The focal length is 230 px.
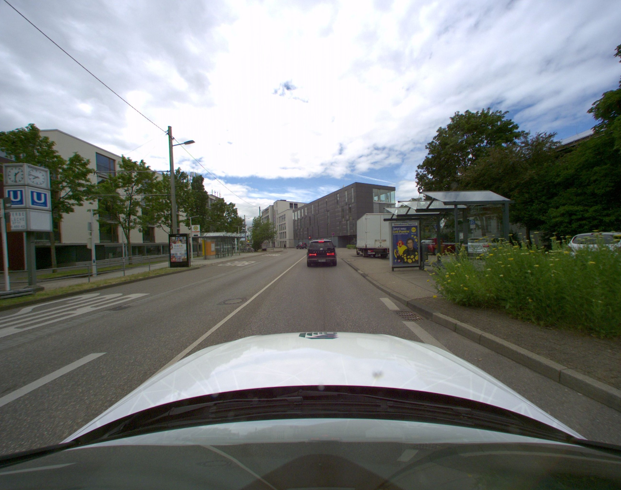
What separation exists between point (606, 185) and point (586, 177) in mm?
944

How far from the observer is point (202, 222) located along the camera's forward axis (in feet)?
122

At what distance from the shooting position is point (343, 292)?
7.21m

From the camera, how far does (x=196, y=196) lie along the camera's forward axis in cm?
3507

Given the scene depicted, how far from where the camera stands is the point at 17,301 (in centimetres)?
700

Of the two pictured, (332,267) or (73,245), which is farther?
(73,245)

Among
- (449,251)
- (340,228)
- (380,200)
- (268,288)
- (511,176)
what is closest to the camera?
(449,251)

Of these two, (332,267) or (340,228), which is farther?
(340,228)

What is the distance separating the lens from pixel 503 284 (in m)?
4.11

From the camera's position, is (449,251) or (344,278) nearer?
(449,251)

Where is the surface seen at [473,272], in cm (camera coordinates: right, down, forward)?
(373, 62, 527)

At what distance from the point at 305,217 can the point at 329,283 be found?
215 ft

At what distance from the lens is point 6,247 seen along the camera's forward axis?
24.2 feet

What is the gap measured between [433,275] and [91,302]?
986cm

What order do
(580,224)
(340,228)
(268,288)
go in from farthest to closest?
(340,228) → (580,224) → (268,288)

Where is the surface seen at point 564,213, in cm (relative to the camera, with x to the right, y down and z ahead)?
(1358, -165, 1223)

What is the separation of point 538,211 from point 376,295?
13932mm

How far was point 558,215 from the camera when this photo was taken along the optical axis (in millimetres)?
12202

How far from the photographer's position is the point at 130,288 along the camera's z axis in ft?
31.2

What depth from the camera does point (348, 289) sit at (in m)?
7.41

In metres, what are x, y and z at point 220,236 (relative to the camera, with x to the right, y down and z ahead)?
(-9.50, -0.86, 24.92)

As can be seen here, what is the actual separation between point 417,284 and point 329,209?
51.6 meters

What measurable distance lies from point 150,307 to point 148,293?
9.04ft
